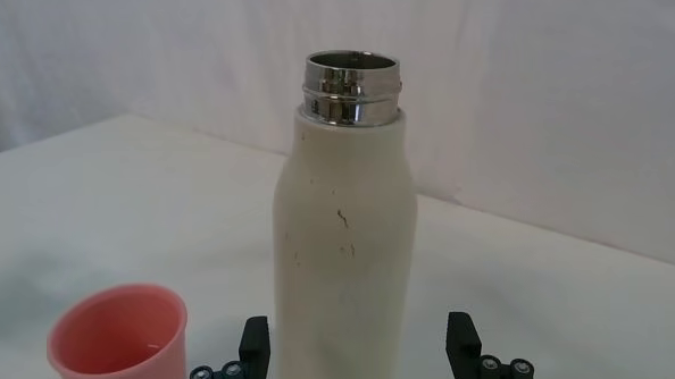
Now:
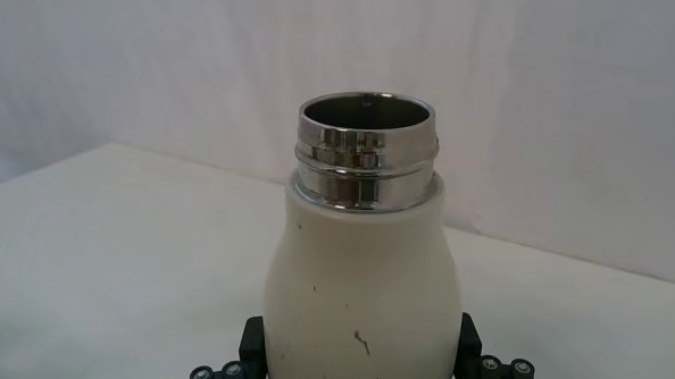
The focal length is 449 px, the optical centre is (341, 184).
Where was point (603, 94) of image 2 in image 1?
[568, 80]
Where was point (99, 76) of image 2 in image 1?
[119, 50]
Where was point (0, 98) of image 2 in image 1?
[22, 67]
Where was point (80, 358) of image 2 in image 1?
[108, 285]
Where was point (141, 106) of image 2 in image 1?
[157, 79]
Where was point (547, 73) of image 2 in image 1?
[520, 60]
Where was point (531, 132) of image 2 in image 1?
[506, 112]
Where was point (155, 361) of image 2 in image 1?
[172, 290]
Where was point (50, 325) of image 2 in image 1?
[81, 259]
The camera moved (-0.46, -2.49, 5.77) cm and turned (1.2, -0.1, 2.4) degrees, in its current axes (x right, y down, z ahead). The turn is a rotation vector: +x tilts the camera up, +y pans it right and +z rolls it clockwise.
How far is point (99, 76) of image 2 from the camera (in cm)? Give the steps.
In image 1: (119, 50)
Lens distortion: small
Corrected for the turn = (119, 50) rotated by (-1.2, 0.1, -2.4) degrees = (116, 70)
Disparity in x = 116 - 99 = 17 px
Pixels from centre = 116 - 341 = -225 px
Depth = (focal length × move right - pixels from centre × move ahead) / disparity = (449 × (-0.46) - (-225) × 5.77) / 17 = (-206.54 - (-1298.25)) / 17 = 1091.71 / 17 = 64.2 cm
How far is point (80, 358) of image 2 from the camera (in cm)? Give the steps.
In image 1: (108, 285)
Lens distortion: small
Corrected for the turn = (108, 285) rotated by (-1.2, 0.1, -2.4) degrees = (112, 305)
Disparity in y = 305 - 358 = -53 px
Pixels from centre = 305 - 184 = 121 px
Depth = (focal length × move down - pixels from centre × move ahead) / disparity = (449 × (-2.49) - 121 × 5.77) / (-53) = (-1118.01 - 698.17) / (-53) = -1816.18 / (-53) = 34.3 cm
